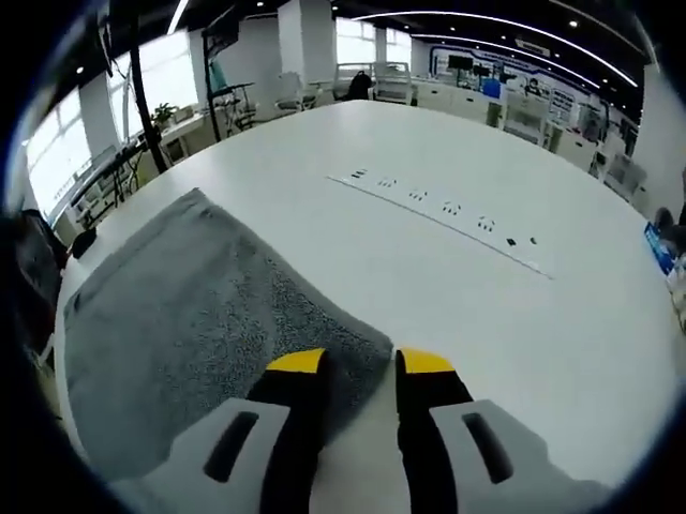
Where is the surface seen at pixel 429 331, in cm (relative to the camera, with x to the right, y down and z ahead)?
(4.9, 5.3, 13.6)

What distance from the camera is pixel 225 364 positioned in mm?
116

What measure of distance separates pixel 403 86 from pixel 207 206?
8.556 ft

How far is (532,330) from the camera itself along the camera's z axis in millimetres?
124

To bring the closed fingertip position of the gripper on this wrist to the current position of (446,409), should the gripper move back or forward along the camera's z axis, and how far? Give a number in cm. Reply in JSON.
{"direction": "back", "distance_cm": 7.2}

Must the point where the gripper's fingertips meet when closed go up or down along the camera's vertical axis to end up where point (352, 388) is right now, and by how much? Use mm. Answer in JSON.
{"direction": "down", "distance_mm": 22}

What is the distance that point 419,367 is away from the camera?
8.6 cm

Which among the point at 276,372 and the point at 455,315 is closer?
the point at 276,372

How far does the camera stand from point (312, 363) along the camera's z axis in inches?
3.54

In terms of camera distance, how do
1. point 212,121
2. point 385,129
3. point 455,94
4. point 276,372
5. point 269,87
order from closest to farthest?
1. point 276,372
2. point 385,129
3. point 212,121
4. point 455,94
5. point 269,87

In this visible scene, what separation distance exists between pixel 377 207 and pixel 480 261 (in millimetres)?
117

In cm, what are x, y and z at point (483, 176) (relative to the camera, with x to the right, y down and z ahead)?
(19.6, -11.2, 29.0)

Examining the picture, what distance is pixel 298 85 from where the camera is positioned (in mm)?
2484

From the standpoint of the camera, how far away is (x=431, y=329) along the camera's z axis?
0.14 m

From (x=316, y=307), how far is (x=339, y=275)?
1.35 inches

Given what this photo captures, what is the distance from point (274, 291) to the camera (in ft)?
0.52

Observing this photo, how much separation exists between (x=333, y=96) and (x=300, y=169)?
8.686ft

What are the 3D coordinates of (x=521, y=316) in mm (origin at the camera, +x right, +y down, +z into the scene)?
(128, 51, 134)

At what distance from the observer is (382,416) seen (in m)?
0.10

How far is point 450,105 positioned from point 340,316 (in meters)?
2.52

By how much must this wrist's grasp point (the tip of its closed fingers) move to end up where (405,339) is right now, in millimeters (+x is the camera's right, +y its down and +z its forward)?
(21, 1, 5)

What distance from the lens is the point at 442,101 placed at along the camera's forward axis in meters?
1.89

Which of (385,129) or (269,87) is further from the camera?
(269,87)

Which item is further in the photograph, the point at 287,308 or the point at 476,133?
the point at 476,133

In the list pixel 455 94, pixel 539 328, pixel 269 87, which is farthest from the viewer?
pixel 269 87

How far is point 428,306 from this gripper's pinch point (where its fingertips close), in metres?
0.05

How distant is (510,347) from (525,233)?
0.468ft
